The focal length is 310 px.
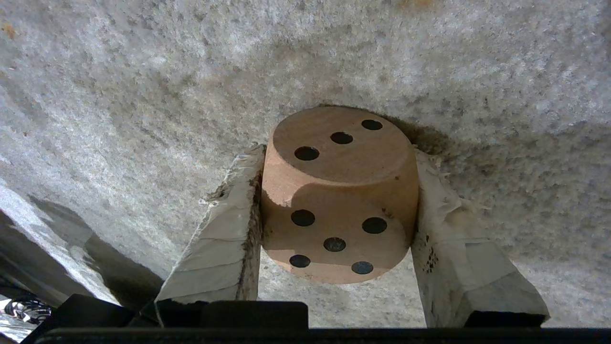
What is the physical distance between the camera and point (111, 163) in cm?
22.8

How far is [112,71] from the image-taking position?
158 mm

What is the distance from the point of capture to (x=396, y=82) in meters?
0.108

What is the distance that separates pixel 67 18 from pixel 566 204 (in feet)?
0.754

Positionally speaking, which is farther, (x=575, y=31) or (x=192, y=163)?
(x=192, y=163)

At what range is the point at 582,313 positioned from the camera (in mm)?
152

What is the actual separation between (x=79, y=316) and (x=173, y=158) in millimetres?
371

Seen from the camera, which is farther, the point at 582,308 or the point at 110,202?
the point at 110,202

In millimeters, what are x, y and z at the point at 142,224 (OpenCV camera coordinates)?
(-154, 46, 288)

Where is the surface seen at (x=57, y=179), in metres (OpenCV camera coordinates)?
(-0.234, 0.003, 0.290)

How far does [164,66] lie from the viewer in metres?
0.143

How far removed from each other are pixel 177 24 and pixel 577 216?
175mm

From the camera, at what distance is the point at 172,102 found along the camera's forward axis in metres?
0.157

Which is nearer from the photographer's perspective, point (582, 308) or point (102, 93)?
point (582, 308)

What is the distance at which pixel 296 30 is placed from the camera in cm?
10.9

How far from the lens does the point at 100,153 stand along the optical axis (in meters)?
0.224

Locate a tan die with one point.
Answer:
[339, 205]

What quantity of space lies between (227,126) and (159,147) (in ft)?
0.208
